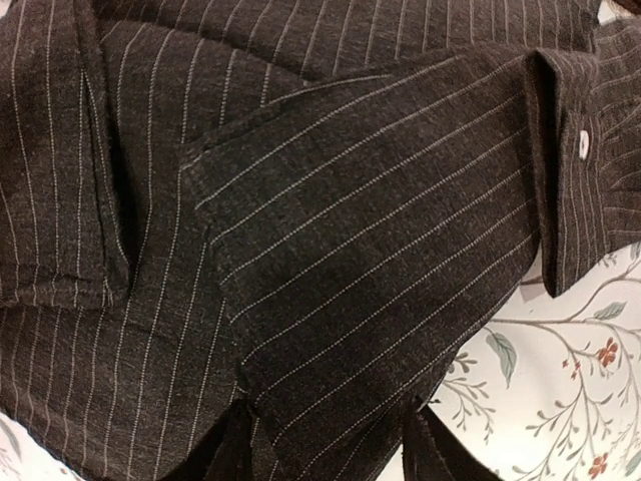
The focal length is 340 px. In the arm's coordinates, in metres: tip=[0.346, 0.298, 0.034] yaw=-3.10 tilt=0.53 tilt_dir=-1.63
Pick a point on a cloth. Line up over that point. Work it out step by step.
Cloth: at (265, 202)
Where the gripper would land: (326, 413)
Error right in the image ≈ -0.016 m
Error up in the image ≈ 0.063 m
Image right, in the arm's axes = (cos(yaw), sin(yaw)) = (cos(-3.10), sin(-3.10)) = (-0.999, -0.042)
Image up, in the arm's axes = (-sin(yaw), cos(yaw)) = (0.042, -0.999)
Move = error right · image right + error up · image up = -0.016 · (-0.999, -0.042) + 0.063 · (0.042, -0.999) = (0.019, -0.062) m
Target = tip + move = (0.346, 0.298) + (0.019, -0.062) = (0.365, 0.236) m
Length of the move = √(0.019² + (-0.062)²) = 0.065 m
Already lined up (within 0.02 m)? 0.065 ≥ 0.02, so no
